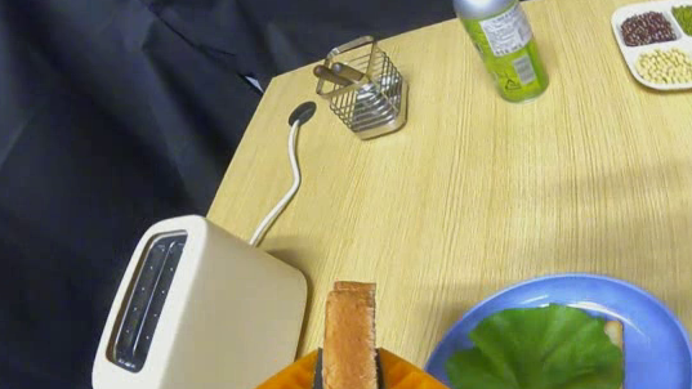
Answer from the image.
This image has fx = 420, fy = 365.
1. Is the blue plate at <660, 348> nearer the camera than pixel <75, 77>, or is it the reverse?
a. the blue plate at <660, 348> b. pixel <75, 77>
a. the blue plate at <660, 348>
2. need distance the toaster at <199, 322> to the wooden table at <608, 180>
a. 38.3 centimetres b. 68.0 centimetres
a. 38.3 centimetres
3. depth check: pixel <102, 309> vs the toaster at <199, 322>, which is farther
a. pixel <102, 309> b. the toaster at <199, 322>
a. pixel <102, 309>
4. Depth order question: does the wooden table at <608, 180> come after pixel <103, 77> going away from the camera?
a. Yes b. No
b. No
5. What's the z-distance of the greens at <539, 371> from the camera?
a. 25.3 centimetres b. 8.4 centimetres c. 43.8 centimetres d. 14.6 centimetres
a. 25.3 centimetres
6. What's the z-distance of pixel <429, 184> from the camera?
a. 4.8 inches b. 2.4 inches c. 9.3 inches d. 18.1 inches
d. 18.1 inches
